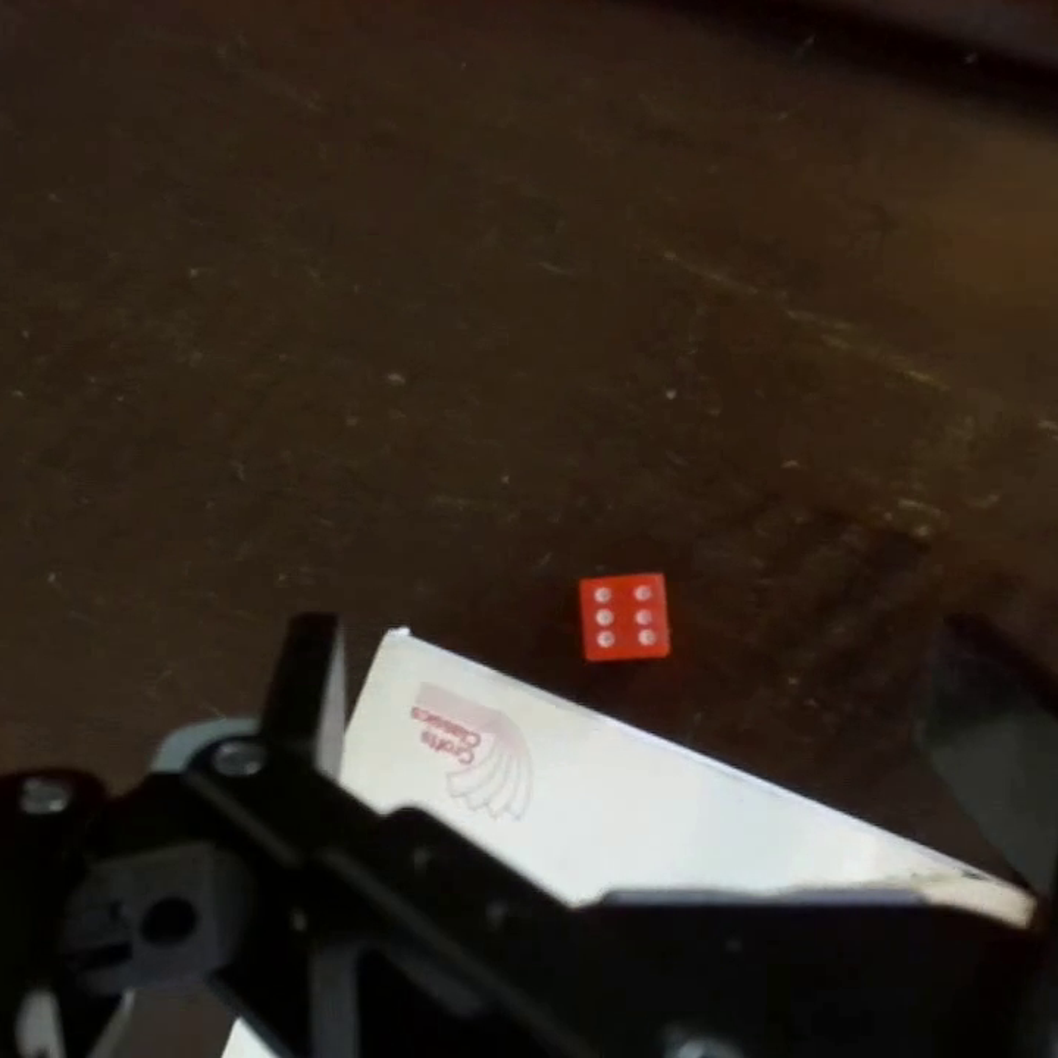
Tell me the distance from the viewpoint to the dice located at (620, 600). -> 19.3 centimetres
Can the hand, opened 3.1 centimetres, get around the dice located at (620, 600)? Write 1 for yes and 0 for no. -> 1
